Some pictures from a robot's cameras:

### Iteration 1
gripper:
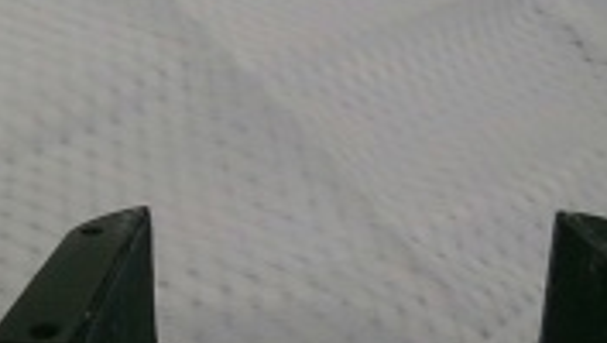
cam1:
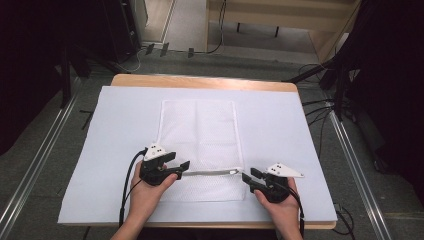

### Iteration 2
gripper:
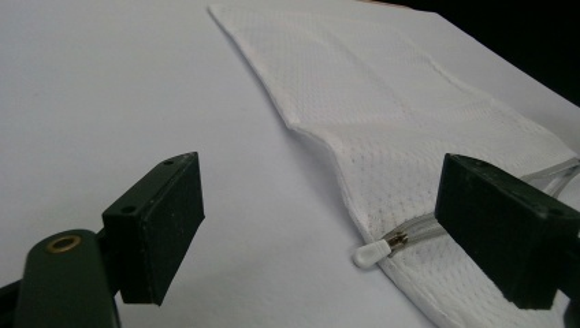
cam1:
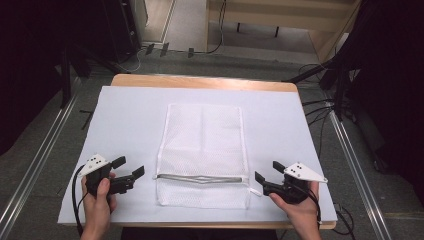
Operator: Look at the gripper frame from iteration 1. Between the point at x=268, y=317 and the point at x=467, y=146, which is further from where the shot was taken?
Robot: The point at x=467, y=146.
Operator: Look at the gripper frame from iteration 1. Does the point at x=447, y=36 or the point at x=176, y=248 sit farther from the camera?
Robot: The point at x=447, y=36.
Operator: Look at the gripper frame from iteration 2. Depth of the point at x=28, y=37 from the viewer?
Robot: 21.5 centimetres.
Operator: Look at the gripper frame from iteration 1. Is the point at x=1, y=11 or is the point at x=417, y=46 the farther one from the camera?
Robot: The point at x=417, y=46.
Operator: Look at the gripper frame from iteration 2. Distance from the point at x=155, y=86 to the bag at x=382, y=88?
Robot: 22.5 centimetres.
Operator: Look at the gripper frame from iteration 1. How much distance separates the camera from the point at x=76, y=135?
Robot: 19.6 centimetres.
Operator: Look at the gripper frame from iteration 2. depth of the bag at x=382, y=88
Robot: 32.0 centimetres.
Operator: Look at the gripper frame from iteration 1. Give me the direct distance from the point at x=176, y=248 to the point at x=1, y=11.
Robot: 9.5 centimetres.
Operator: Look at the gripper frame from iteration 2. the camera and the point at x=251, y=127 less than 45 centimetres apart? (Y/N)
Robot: Y.
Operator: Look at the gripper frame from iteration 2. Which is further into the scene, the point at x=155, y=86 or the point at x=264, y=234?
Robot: The point at x=155, y=86.
